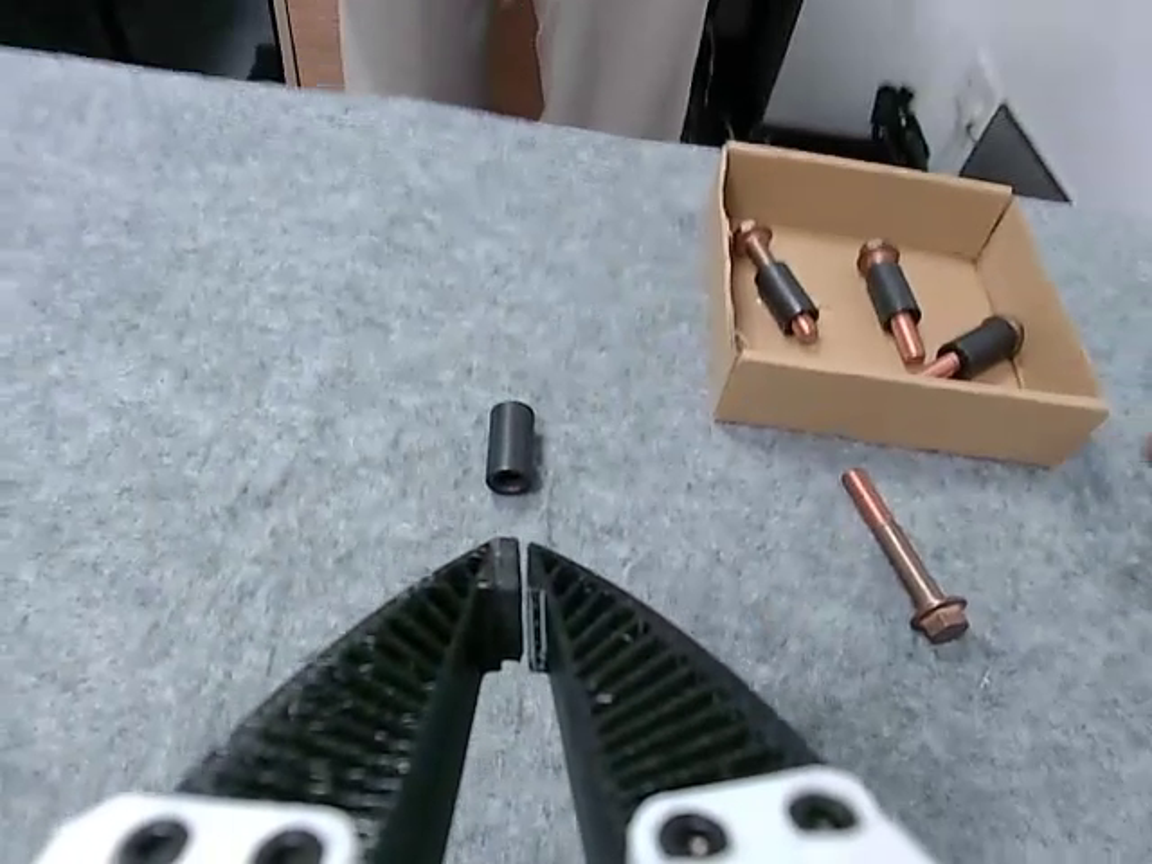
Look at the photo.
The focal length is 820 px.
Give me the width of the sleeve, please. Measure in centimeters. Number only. 1.9
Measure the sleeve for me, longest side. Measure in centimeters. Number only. 3.7
